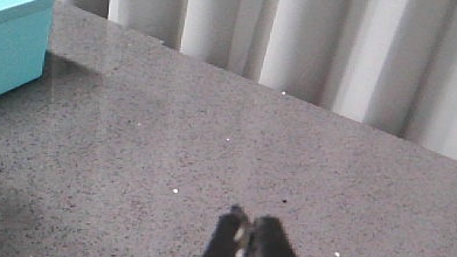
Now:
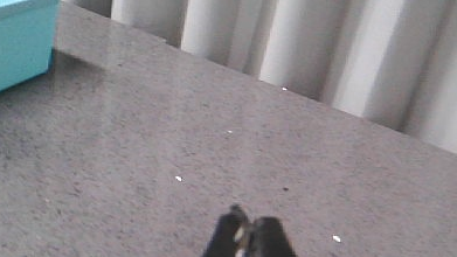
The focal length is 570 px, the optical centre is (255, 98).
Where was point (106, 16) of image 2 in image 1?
[103, 17]
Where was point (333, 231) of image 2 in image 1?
[333, 247]
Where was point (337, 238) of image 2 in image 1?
[337, 254]
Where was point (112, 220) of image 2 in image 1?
[107, 237]
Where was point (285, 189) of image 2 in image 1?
[284, 201]
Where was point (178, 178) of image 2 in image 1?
[174, 190]
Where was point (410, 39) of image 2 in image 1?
[413, 44]
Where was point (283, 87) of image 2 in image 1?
[282, 91]
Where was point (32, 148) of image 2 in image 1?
[25, 160]
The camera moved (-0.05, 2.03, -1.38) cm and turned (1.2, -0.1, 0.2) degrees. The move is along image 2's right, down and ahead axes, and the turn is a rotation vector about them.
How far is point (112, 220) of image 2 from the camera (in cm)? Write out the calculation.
Same point in image 1: (107, 237)
Lens distortion: small
Without the rotation = (107, 237) rotated by (-1.2, 0.1, -0.2) degrees = (108, 250)
Parallax in y = 250 - 220 = 30 px
Pixels from centre = 250 - 98 = 152 px
Depth = (focal length · move down - pixels from centre · move ahead) / parallax = (570 · 2.03 - 152 · (-1.38)) / 30 = (1157.1 - (-209.76)) / 30 = 1366.86 / 30 = 45.6 cm
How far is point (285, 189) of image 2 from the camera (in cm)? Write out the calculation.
Same point in image 1: (284, 201)
Lens distortion: small
Without the rotation = (284, 201) rotated by (-1.2, 0.1, -0.2) degrees = (285, 213)
Parallax in y = 213 - 189 = 24 px
Pixels from centre = 213 - 98 = 115 px
Depth = (focal length · move down - pixels from centre · move ahead) / parallax = (570 · 2.03 - 115 · (-1.38)) / 24 = (1157.1 - (-158.7)) / 24 = 1315.8 / 24 = 54.8 cm
